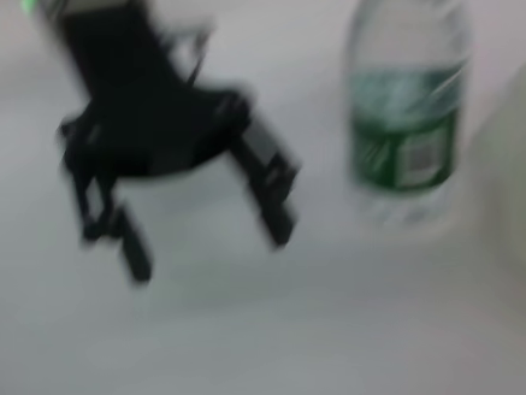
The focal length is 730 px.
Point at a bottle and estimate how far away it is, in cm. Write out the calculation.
Location: (408, 55)
Edges: (350, 108), (461, 108)
Size in the image = 461 - 350 = 111 px
True size: about 5.7 cm
Distance = focal length * true size / size in the image = 730 * 5.7 / 111 = 37.5 cm
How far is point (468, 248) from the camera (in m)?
0.421
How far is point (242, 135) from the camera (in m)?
0.334
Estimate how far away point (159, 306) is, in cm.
44.1
